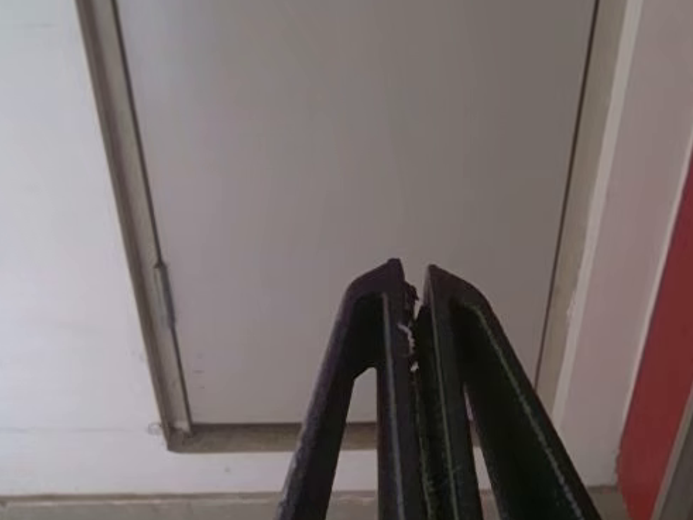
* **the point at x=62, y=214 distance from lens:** 1.123 metres
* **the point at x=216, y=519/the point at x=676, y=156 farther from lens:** the point at x=216, y=519
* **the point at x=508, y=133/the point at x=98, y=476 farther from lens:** the point at x=98, y=476
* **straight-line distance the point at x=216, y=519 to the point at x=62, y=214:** 0.581 metres
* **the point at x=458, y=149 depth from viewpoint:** 1.107 metres
